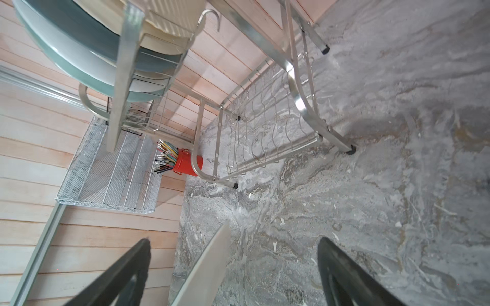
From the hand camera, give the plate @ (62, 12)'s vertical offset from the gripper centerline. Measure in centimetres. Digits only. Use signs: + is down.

-12.0

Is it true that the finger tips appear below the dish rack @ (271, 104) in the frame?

yes

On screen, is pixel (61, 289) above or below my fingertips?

below

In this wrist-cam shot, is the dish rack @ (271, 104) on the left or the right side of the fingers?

right

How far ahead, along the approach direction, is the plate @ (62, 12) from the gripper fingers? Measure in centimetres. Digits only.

11.7

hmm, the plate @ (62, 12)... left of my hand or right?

left

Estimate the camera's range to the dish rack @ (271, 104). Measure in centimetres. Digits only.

48.8

